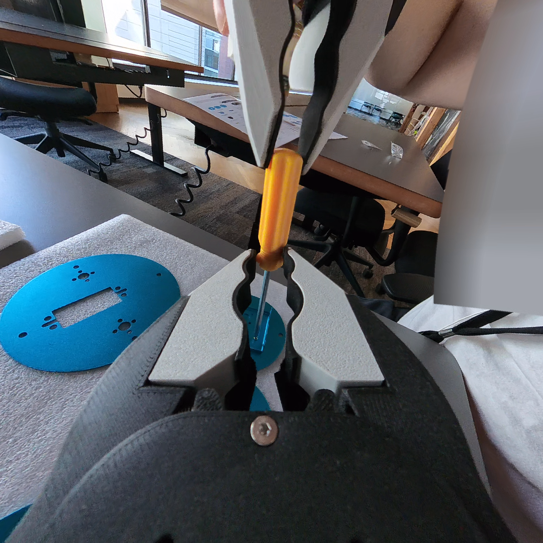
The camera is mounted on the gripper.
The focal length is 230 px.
<question>Along the optical axis, what's the offset from the orange-handled screwdriver seen at [279, 205] to the white foam mat seen at [117, 235]? Answer in a sentence.</question>
<answer>It's 138 millimetres farther away.</answer>
<question>Could you estimate how far the spot at pixel [293, 222] is from the camera? Tell me briefly.</question>
<answer>Around 1817 millimetres.</answer>
<question>Camera-to-spot at pixel [279, 91] range? Tell me briefly.</question>
<answer>Around 92 millimetres.</answer>
<question>Looking at this photo, what's the depth of the spot at pixel [153, 239]? Tell me briefly.</question>
<answer>Around 265 millimetres.</answer>
